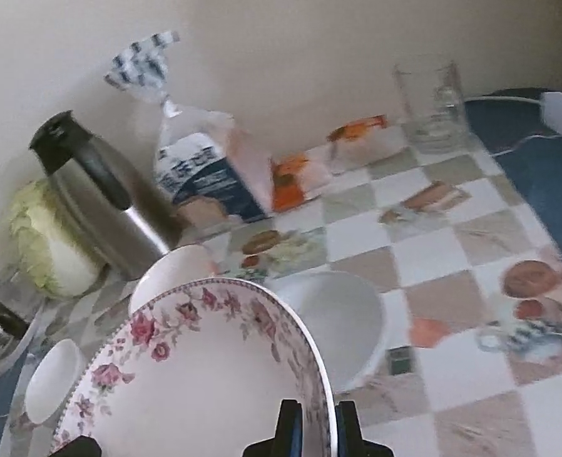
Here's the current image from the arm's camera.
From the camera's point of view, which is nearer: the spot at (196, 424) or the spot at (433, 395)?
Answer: The spot at (196, 424)
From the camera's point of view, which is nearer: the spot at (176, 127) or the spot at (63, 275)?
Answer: The spot at (176, 127)
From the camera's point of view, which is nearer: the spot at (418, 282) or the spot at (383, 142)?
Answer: The spot at (418, 282)
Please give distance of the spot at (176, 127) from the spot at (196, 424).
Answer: About 397 mm
